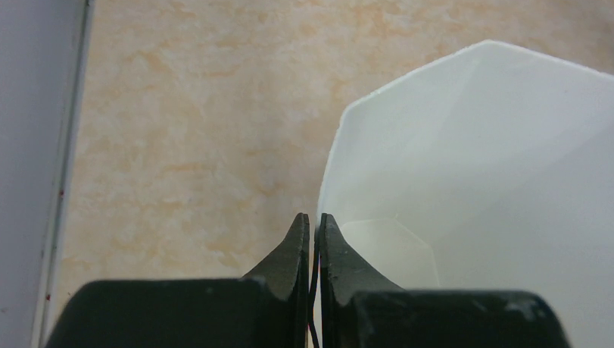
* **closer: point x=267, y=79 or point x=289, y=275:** point x=289, y=275
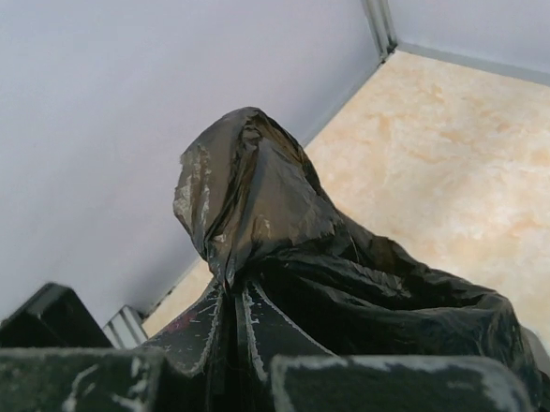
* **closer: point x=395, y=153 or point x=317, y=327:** point x=317, y=327
